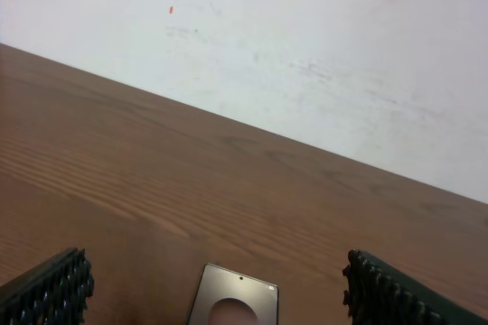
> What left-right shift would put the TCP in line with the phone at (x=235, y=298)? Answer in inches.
right: 0.4
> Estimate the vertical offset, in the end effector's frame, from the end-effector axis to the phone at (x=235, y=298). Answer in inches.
down: 5.9
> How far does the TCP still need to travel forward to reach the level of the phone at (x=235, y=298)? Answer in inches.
4.3
